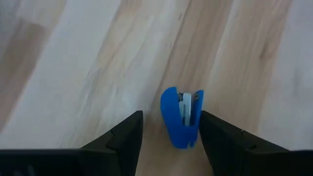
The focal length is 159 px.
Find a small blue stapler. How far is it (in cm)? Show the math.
Position in the image: (178, 117)
Opposite edges: (176, 147), (182, 93)
Span in the image = sqrt((182 - 176)^2 + (147 - 93)^2) = 54 px
Physical span ≈ 3.5 cm
Distance = focal length * physical span / span in the image = 159 * 3.5 / 54 = 10.3 cm
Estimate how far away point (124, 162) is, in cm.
6.5
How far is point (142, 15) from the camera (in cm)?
12.9
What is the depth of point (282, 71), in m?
0.120
